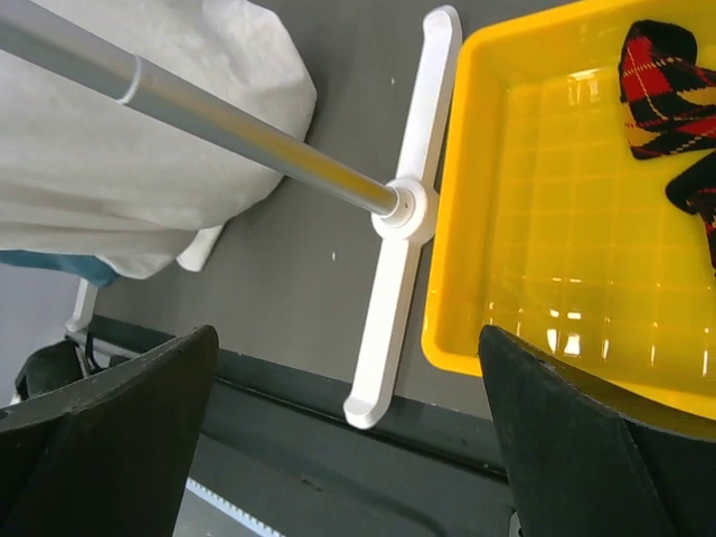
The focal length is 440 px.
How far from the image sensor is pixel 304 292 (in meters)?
0.464

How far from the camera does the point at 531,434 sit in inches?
4.16

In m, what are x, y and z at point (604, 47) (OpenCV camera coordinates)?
(0.170, -0.154, 0.298)

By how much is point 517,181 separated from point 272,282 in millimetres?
282

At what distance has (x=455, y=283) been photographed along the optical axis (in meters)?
0.316

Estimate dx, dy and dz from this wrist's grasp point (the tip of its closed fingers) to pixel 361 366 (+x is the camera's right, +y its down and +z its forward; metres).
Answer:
(0.007, 0.061, 0.230)

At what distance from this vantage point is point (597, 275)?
30.0cm

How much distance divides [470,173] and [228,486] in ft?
1.346

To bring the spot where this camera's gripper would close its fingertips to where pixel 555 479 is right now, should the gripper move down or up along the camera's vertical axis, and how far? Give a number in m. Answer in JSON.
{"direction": "down", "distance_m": 0.024}

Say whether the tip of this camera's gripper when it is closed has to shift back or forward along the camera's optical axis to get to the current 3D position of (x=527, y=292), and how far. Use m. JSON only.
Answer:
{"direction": "forward", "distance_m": 0.177}

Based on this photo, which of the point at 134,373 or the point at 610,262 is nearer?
the point at 134,373

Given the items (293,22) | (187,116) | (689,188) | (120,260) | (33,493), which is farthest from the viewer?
(293,22)

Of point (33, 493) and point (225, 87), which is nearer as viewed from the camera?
point (33, 493)

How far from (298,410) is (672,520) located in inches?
16.15

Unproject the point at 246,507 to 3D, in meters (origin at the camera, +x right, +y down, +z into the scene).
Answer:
(-0.117, 0.246, 0.455)

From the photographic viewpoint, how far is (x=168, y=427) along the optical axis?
0.359ft

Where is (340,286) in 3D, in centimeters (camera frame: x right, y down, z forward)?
(-1.7, 1.5, 43.7)

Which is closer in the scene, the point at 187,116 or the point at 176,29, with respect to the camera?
the point at 187,116

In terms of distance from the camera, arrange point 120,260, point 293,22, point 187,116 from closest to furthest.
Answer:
point 187,116
point 120,260
point 293,22

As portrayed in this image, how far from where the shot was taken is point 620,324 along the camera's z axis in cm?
28.7

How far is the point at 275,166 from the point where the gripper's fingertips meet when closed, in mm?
151

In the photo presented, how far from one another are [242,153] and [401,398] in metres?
0.246

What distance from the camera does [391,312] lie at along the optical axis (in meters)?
0.371

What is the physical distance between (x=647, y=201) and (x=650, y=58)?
0.294ft

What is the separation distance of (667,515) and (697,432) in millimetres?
13

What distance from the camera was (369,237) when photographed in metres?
0.424

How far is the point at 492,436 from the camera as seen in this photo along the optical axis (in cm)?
33.2
